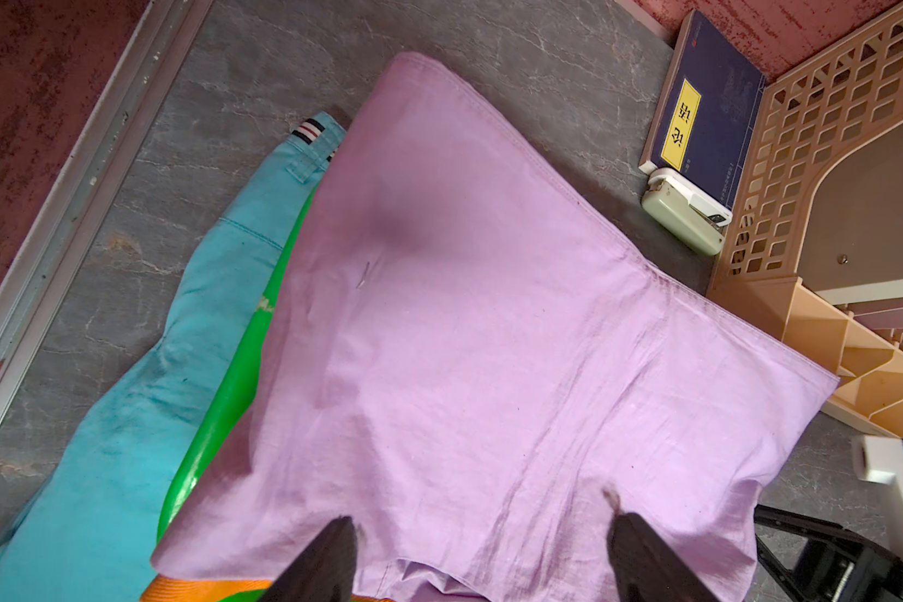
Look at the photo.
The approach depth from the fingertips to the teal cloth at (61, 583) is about 7.0 cm.
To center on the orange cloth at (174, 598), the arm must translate left.
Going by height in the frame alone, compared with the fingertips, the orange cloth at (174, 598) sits lower.
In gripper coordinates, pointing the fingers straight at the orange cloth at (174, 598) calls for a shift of 12.7 cm left and 7.2 cm down.
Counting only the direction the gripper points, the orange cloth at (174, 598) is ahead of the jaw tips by 2.3 cm.
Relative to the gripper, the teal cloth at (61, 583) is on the left.
